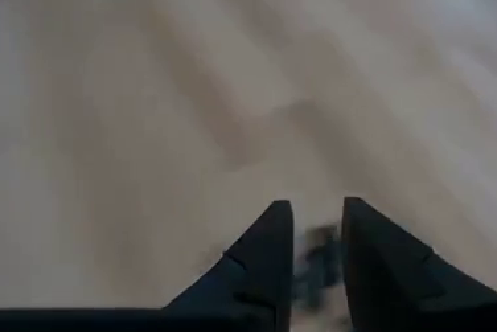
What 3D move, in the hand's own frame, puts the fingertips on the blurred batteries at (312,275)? right 13mm; down 87mm; forward 92mm
